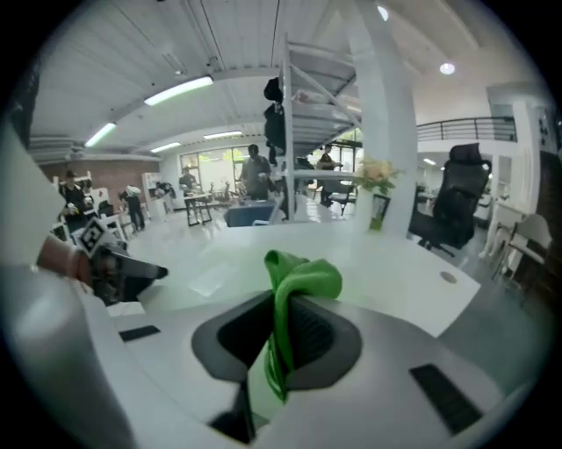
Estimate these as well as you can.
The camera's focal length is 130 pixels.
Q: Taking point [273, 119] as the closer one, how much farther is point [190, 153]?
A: roughly 124 inches
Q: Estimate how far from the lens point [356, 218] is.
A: roughly 21 inches
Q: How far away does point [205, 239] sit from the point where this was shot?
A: roughly 96 inches
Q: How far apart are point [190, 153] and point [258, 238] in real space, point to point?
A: roughly 209 inches
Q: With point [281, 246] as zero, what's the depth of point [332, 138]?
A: roughly 29 inches
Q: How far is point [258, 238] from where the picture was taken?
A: roughly 20 inches
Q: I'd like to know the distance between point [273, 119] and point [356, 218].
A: roughly 28 inches
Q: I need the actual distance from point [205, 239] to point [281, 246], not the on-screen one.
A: roughly 100 inches
